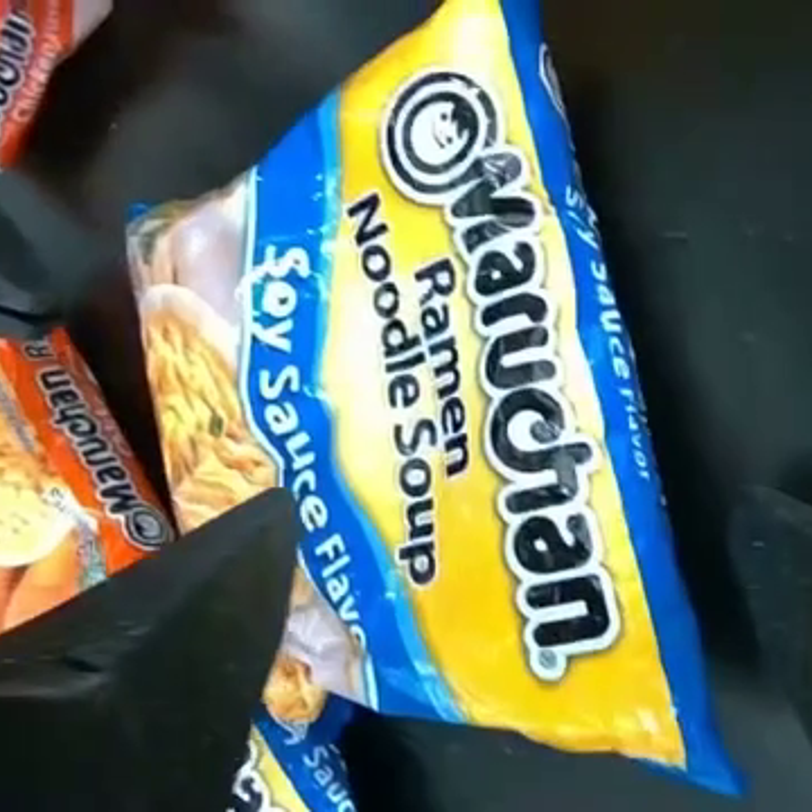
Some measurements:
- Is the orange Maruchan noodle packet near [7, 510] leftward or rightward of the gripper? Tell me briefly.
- Left, no doubt.
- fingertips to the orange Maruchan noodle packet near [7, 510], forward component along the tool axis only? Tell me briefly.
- Estimated 8.2 centimeters.
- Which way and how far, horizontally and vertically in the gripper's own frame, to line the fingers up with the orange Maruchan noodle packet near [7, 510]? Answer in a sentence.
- It's 13.6 centimeters to the left and 4.2 centimeters down in the gripper's frame.
